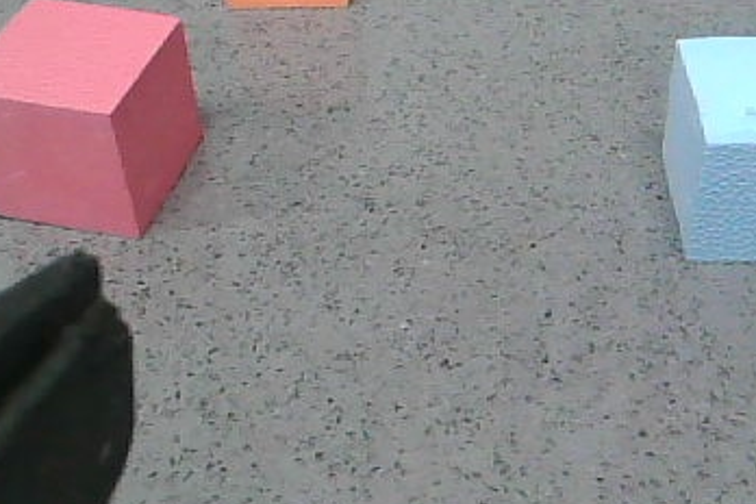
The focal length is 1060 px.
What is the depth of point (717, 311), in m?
0.374
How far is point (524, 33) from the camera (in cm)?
50.6
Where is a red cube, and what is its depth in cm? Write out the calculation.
Position in the image: (74, 107)
Opposite edges: (59, 223), (90, 4)
Apparent span = sqrt((90 - 59)**2 + (223 - 4)**2) = 221 px
True span ~ 8.3 cm
Distance = focal length * true span / apparent span = 1060 * 8.3 / 221 = 39.8 cm
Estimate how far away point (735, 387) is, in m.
0.349
